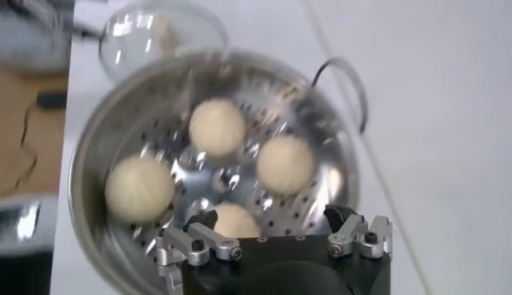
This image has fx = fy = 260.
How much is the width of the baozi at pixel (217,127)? 7.2 centimeters
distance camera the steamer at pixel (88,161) 27.2 centimeters
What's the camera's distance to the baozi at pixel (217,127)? 32.9 centimeters
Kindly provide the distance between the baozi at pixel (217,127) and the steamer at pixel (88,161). 14.4 centimeters
